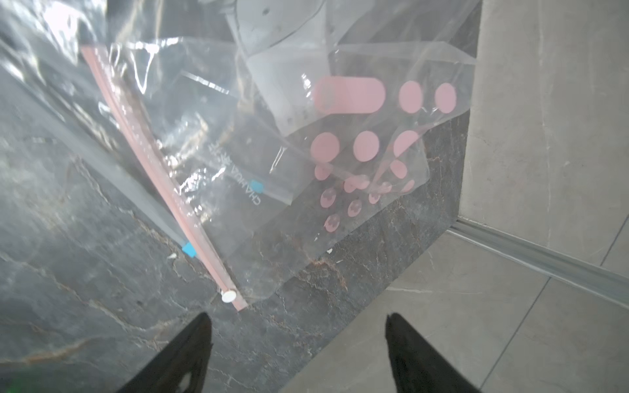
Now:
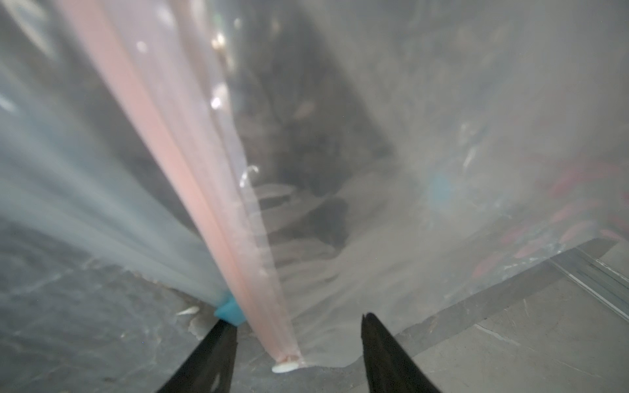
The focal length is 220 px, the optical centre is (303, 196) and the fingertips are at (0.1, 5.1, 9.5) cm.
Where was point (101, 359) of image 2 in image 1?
[137, 285]
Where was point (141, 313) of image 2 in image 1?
[153, 256]
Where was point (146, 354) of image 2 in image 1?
[155, 285]
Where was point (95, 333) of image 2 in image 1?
[136, 267]
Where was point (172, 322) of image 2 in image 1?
[165, 262]
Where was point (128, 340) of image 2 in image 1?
[148, 273]
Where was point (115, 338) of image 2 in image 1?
[143, 271]
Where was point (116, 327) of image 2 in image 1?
[144, 264]
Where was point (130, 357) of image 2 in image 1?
[148, 286]
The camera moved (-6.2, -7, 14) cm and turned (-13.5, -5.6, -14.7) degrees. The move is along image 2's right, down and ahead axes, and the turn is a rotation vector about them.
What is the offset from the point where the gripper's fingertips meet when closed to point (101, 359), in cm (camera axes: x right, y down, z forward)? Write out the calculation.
Match in image 1: (137, 285)
Lens distortion: small
With the camera's turn undone = (137, 285) rotated by (13.5, 5.6, 14.7) degrees = (165, 189)
Disparity in y = 189 - 359 = -170 px
Pixels from centre = 189 - 196 = -7 px
Depth = (focal length × move down - pixels from centre × move ahead) / disparity = (220 × (-7) - (-7) × 14) / (-170) = (-1540 - (-98)) / (-170) = -1442 / (-170) = 8.5 cm
Right of the camera ≈ -7.8 cm
Down from the camera ≈ 5.8 cm
From the fingertips = (right, down, depth) - fingertips = (-7.8, 5.8, 8.5) - (0.1, 5.1, 9.5) = (-7.9, 0.7, -1.0) cm
Would the fingertips close on that exact spot? no
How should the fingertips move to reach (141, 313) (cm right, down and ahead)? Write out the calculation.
Match in image 1: (153, 256)
Lens distortion: small
With the camera's turn undone = (153, 256) rotated by (13.5, 5.6, 14.7) degrees = (181, 167)
Disparity in y = 167 - 313 = -146 px
Pixels from centre = 167 - 196 = -29 px
Depth = (focal length × move down - pixels from centre × move ahead) / disparity = (220 × (-7) - (-29) × 14) / (-146) = (-1540 - (-406)) / (-146) = -1134 / (-146) = 7.8 cm
Right of the camera ≈ -5.7 cm
Down from the camera ≈ 3.8 cm
From the fingertips = (right, down, depth) - fingertips = (-5.7, 3.8, 7.8) - (0.1, 5.1, 9.5) = (-5.8, -1.3, -1.7) cm
Would the fingertips close on that exact spot? no
